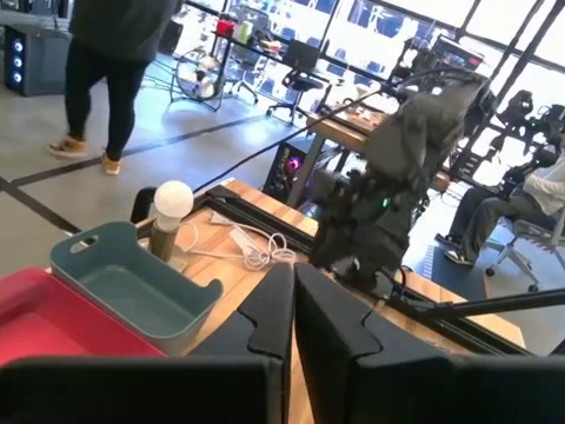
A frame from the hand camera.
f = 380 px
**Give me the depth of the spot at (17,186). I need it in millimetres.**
1999

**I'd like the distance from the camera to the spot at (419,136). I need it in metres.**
0.443

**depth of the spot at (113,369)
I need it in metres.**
0.035

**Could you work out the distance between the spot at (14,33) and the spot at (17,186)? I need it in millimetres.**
1520

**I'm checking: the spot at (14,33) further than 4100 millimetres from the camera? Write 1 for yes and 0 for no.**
0

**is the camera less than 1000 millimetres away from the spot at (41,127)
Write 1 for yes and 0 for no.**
0

